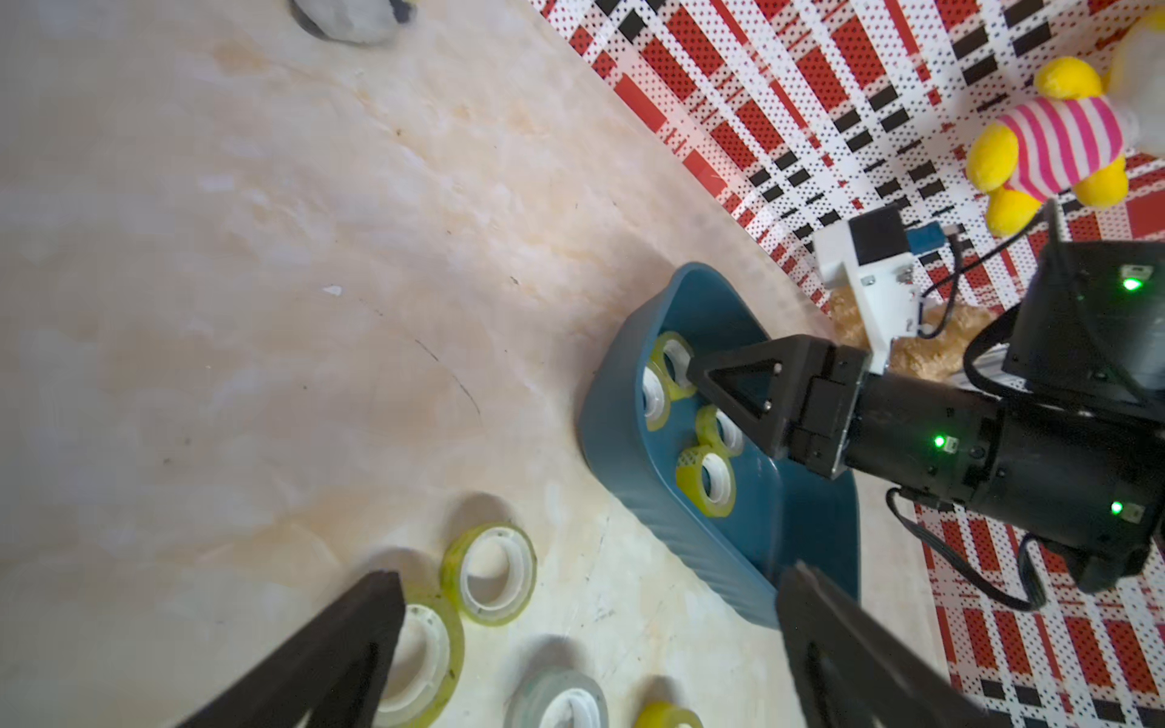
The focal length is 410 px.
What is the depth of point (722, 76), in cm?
42.8
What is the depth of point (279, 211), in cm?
18.2
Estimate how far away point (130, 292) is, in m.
0.144
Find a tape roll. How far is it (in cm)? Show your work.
Position in the image: (495, 610)
Opposite edges: (458, 537), (526, 606)
Apparent size = √((526 − 458)² + (606 − 537)²) = 97 px
Physical size ≈ 4.3 cm
Distance = focal length × physical size / apparent size = 410 × 4.3 / 97 = 18.2 cm
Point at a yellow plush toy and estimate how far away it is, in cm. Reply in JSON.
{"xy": [1053, 145], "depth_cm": 33.7}
